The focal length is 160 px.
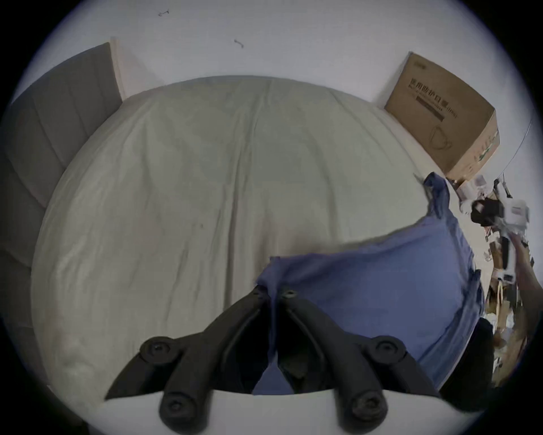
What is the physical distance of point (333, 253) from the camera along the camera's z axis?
178mm

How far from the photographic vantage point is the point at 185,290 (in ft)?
0.44

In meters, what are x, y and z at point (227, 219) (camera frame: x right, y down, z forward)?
(-0.051, 0.002, 0.180)

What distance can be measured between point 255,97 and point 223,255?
0.44 metres

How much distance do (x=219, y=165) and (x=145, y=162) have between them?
13.9 centimetres

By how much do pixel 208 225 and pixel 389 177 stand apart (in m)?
0.35

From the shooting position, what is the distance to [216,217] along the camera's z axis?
0.587 ft

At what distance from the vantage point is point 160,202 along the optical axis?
0.18 m

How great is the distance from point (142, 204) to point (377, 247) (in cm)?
33.1

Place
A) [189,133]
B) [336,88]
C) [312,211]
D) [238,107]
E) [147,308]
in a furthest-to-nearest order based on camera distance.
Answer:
[336,88] > [238,107] > [189,133] > [312,211] > [147,308]

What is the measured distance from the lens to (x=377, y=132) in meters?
0.40

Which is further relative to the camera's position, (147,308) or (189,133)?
(189,133)

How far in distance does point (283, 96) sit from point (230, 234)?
1.523 feet

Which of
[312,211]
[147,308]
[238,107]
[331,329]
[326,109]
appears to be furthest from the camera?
[326,109]

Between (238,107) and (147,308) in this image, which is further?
(238,107)

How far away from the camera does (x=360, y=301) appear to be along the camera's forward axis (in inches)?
6.11

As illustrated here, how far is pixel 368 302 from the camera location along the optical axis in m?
0.16

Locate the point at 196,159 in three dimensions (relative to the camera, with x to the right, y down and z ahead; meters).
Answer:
(-0.116, -0.091, 0.221)

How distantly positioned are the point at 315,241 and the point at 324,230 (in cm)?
2.0

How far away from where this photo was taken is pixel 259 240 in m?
0.17

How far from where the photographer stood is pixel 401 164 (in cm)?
33.0

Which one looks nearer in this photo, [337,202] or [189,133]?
[337,202]

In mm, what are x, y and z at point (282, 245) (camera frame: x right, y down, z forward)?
(12, 30, 174)
